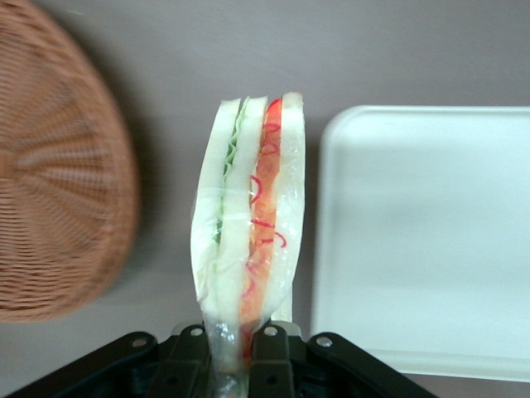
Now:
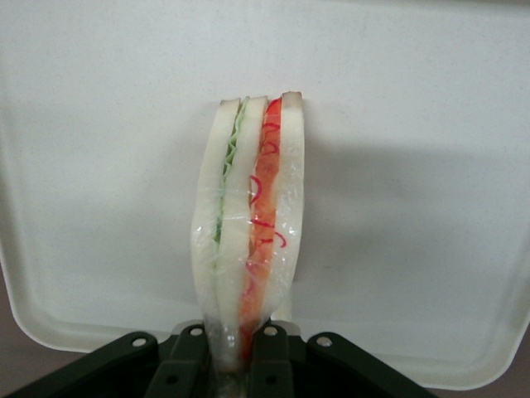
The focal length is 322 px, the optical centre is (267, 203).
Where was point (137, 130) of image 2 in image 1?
[431, 209]
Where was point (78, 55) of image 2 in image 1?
[399, 161]
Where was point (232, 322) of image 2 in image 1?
moved
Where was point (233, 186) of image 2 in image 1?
moved
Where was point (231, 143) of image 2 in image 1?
moved
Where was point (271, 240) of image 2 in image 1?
moved
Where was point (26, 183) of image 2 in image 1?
[338, 248]
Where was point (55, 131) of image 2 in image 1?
[369, 212]
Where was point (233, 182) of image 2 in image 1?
moved
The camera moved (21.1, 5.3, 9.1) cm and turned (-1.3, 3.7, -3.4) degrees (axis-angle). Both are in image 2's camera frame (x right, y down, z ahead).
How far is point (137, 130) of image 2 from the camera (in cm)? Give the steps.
Same point in image 1: (431, 209)
Lens distortion: small
Without the rotation = (431, 209) rotated by (1.3, -3.7, 3.4) degrees = (405, 210)
Parallax in x = 405 − 137 = 268 px
Pixels from centre = 405 − 267 = 138 px
Depth = (focal length × move right − pixels from centre × move ahead) ÷ parallax = (322 × 21.1 − 138 × 9.1) ÷ 268 = (6794.2 − 1255.8) ÷ 268 = 5538.4 ÷ 268 = 20.7 cm
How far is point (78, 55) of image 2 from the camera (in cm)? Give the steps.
Same point in image 1: (399, 161)
Lens distortion: small
Without the rotation = (399, 161) rotated by (1.3, -3.7, 3.4) degrees = (378, 162)
Parallax in x = 378 − 78 = 300 px
Pixels from centre = 378 − 267 = 111 px
Depth = (focal length × move right − pixels from centre × move ahead) ÷ parallax = (322 × 21.1 − 111 × 9.1) ÷ 300 = (6794.2 − 1010.1) ÷ 300 = 5784.1 ÷ 300 = 19.3 cm
